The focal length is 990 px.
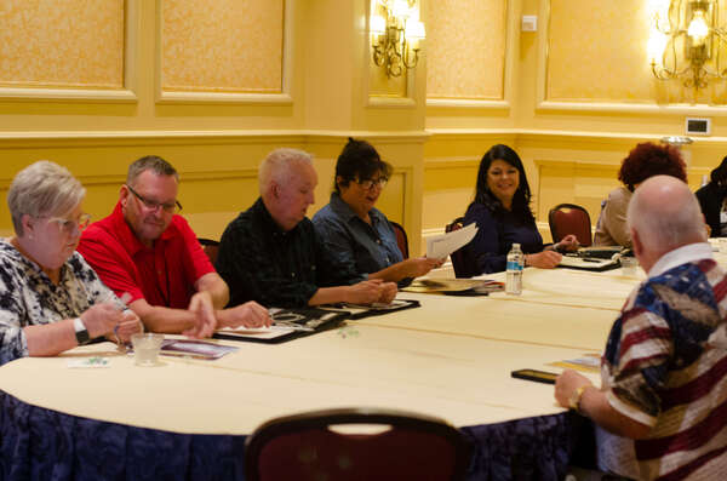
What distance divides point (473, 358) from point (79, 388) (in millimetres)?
1139

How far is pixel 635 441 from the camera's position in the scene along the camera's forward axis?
2.31 m

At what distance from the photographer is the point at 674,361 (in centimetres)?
222

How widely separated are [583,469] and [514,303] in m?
1.44

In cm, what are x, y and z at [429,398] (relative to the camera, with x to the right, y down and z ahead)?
(17, 40, 249)

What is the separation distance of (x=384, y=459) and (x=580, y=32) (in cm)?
803

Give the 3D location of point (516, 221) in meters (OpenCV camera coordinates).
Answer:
(0.81, -0.10, 5.19)

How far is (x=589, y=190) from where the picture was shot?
933 cm

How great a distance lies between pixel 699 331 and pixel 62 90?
13.8ft

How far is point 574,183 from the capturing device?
30.9 feet

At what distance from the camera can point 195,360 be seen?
9.23 ft

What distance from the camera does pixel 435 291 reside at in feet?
13.6

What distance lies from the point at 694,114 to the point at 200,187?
460cm

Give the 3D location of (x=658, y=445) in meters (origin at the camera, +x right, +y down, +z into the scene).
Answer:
(0.68, 0.47, 2.28)

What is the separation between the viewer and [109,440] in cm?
223

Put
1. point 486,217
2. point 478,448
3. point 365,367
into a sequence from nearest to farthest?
point 478,448
point 365,367
point 486,217

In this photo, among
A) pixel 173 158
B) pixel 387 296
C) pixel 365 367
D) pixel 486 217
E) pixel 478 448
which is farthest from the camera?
pixel 173 158

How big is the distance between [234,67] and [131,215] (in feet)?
10.4

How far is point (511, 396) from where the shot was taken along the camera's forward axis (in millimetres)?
2510

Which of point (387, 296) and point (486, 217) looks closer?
point (387, 296)

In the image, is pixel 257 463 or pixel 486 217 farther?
pixel 486 217

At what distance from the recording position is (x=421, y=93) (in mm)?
7605

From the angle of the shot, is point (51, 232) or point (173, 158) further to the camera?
point (173, 158)
